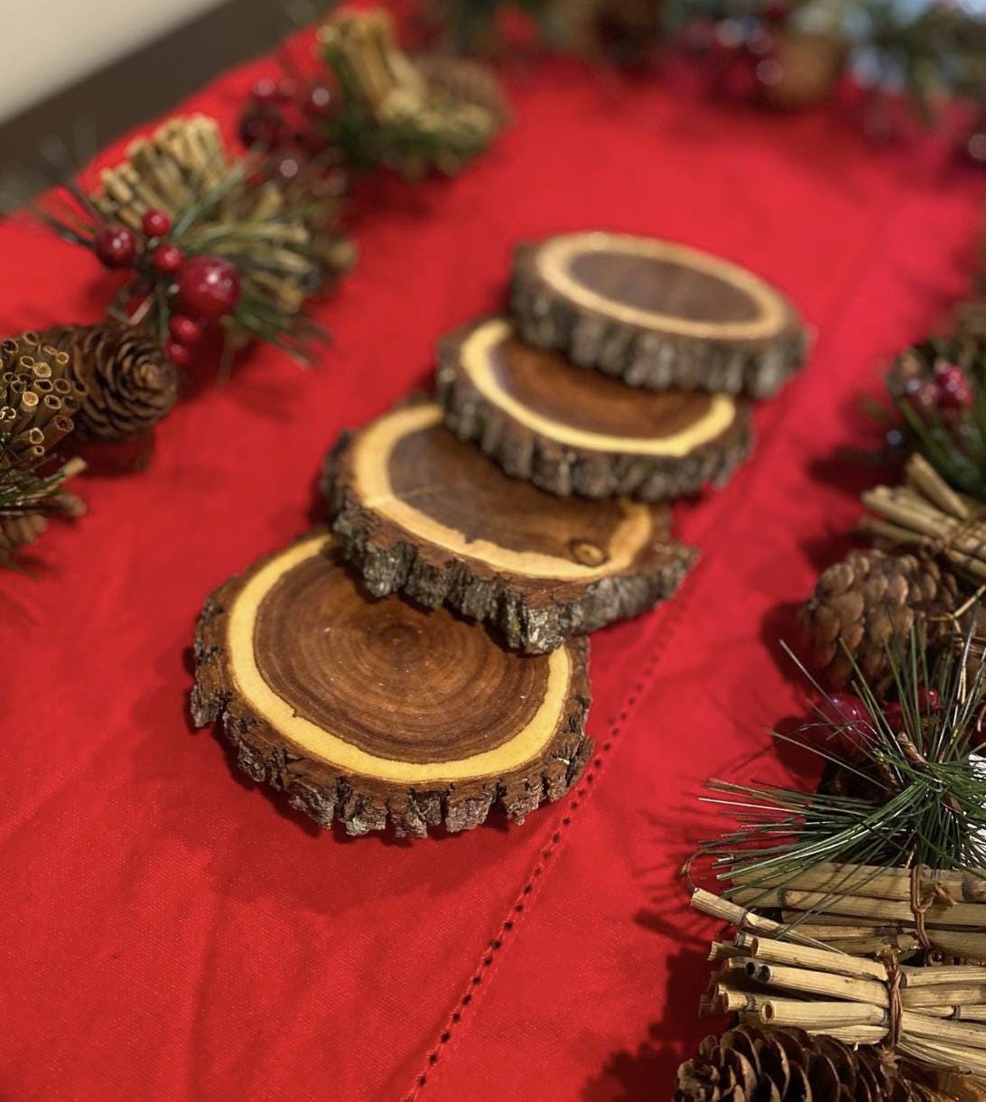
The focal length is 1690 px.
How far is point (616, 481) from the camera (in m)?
0.502
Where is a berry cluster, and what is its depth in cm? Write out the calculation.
Pixel: (180, 275)
Opposite edges: (109, 223), (217, 320)
Size in pixels = √((217 - 109)² + (320 - 223)²) = 145 px
Real size ≈ 4.2 cm
Depth = focal length × real size / size in pixels = 1690 × 4.2 / 145 = 49.0 cm
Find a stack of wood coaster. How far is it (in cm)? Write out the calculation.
Pixel: (493, 542)
Opposite edges: (290, 798), (721, 260)
Size in pixels = √((721 - 290)² + (798 - 260)²) = 689 px
Real size ≈ 19.4 cm
Depth = focal length × real size / size in pixels = 1690 × 19.4 / 689 = 47.6 cm
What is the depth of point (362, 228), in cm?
63.3
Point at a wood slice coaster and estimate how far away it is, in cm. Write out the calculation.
Pixel: (384, 700)
Opposite edges: (199, 640), (581, 766)
Size in pixels = √((581 - 199)² + (766 - 640)²) = 402 px
Real size ≈ 10.5 cm
Depth = focal length × real size / size in pixels = 1690 × 10.5 / 402 = 44.1 cm
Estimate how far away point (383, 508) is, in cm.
47.5
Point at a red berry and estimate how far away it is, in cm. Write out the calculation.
Pixel: (845, 724)
Opposite edges: (837, 692), (852, 758)
Size in pixels = √((852 - 837)² + (758 - 692)²) = 68 px
Real size ≈ 1.8 cm
Depth = focal length × real size / size in pixels = 1690 × 1.8 / 68 = 44.7 cm
